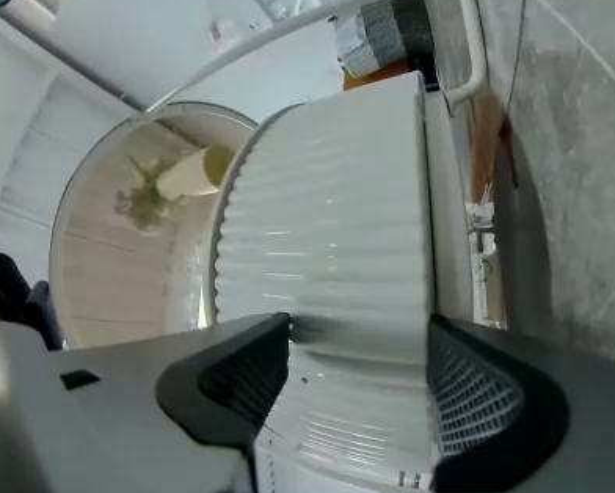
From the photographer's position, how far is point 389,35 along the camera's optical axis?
0.70 m

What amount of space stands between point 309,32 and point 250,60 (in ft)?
1.78

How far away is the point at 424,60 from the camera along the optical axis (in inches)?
34.90

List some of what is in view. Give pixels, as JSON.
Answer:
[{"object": "ribbed wall", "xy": [330, 226]}]

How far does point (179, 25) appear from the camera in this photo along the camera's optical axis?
1192 millimetres

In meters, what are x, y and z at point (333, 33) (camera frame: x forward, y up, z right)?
(1.154, 1.348, 0.099)

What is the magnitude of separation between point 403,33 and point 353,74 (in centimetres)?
30.9

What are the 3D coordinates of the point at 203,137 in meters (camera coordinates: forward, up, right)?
(2.674, 1.263, -1.314)

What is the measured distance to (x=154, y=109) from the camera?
0.958ft

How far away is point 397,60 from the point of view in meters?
0.85

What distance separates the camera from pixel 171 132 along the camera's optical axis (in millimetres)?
2368

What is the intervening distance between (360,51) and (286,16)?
47.7 centimetres

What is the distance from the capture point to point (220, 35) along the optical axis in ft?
3.45

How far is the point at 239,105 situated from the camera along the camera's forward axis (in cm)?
204.3
